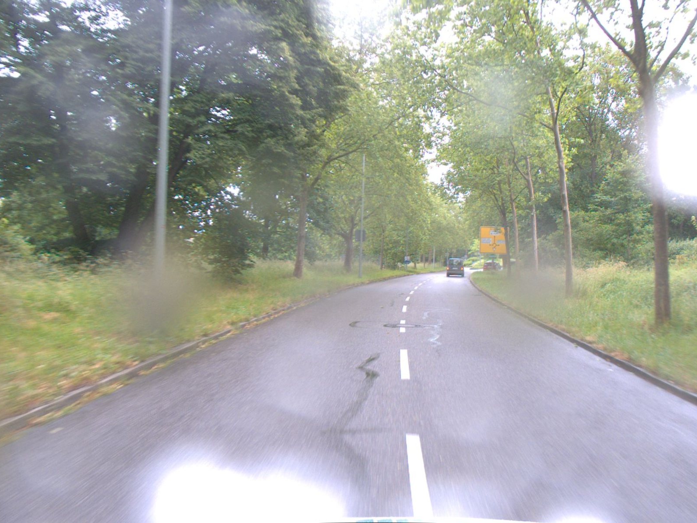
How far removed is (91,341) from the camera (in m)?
9.42

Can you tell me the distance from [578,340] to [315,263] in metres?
36.7

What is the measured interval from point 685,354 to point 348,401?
5907mm

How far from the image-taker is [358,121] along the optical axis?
32.8 meters

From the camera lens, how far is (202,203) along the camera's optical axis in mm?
29340

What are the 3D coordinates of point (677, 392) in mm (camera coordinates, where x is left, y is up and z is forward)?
(-4195, -1598, 8840)

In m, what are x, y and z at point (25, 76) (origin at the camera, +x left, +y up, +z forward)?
(8.65, 4.72, 19.18)

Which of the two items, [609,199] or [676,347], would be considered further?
[609,199]

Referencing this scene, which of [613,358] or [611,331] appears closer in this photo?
[613,358]

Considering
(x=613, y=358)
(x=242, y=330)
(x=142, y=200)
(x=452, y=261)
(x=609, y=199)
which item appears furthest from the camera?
(x=452, y=261)

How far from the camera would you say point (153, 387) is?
814cm

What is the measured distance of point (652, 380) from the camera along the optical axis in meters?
9.72

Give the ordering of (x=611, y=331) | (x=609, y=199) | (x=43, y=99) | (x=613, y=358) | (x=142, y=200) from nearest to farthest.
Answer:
(x=613, y=358)
(x=611, y=331)
(x=43, y=99)
(x=142, y=200)
(x=609, y=199)

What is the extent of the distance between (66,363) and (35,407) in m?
1.60

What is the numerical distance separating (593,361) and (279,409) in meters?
6.29

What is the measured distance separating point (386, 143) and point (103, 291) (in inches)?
825

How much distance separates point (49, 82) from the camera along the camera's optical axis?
19.3m

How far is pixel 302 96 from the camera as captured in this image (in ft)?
87.6

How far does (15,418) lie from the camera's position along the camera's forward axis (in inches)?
251

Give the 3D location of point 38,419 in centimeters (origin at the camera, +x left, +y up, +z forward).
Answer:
(285, -139, 661)

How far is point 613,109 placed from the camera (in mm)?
44030

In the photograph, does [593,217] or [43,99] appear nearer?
[43,99]

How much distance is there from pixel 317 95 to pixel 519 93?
24.3 feet
